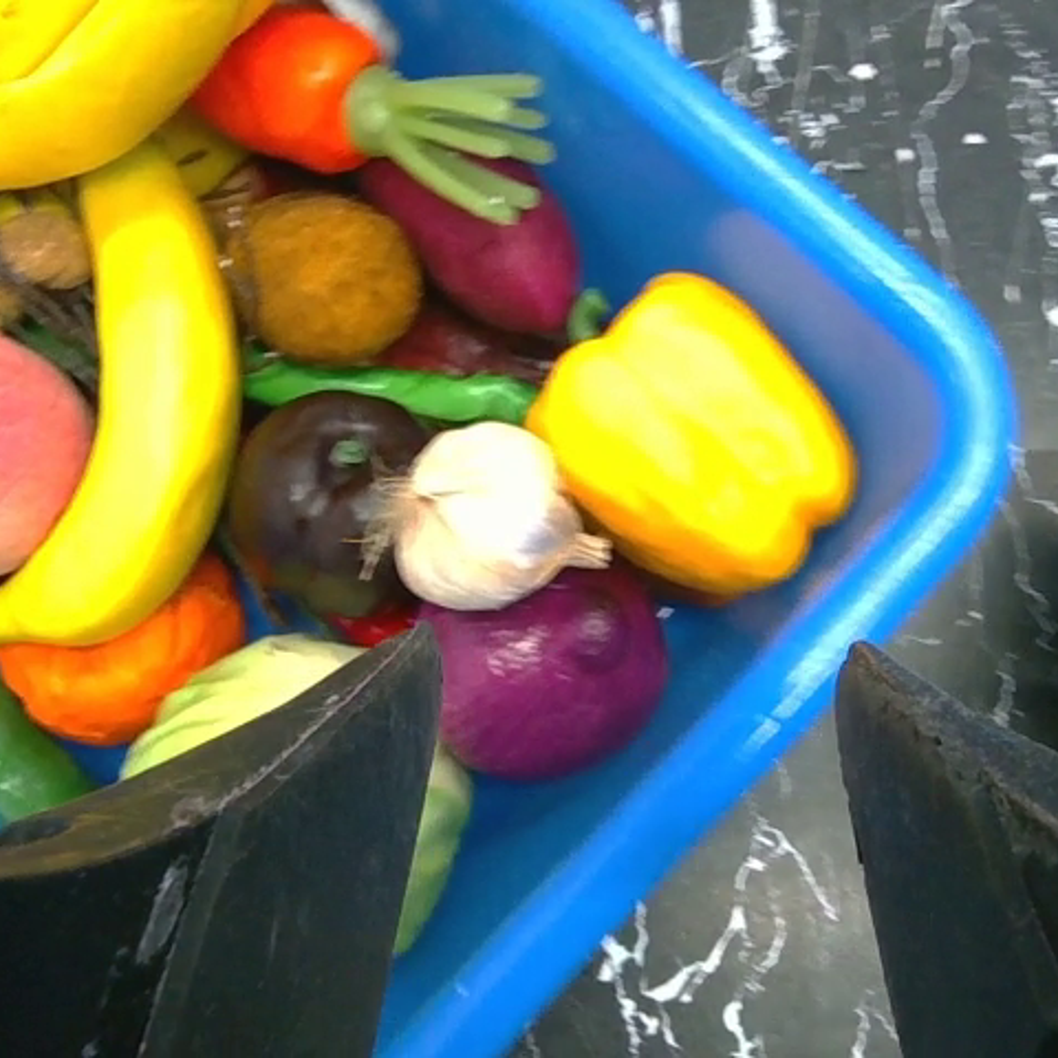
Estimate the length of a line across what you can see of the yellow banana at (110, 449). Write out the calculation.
Actual span ≈ 12.5 cm
Endpoints: (40, 639), (200, 210)
Span in the image = √((200 - 40)² + (639 - 210)²) = 458 px
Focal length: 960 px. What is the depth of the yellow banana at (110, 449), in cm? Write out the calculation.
Depth = focal length × actual span / span in the image = 960 × 12.5 / 458 = 26.2 cm
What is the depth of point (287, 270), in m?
0.261
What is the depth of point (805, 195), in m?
0.218
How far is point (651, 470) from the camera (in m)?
0.241
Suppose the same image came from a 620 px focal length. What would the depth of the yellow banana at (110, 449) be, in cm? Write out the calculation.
Depth = focal length × actual span / span in the image = 620 × 12.5 / 458 = 16.9 cm
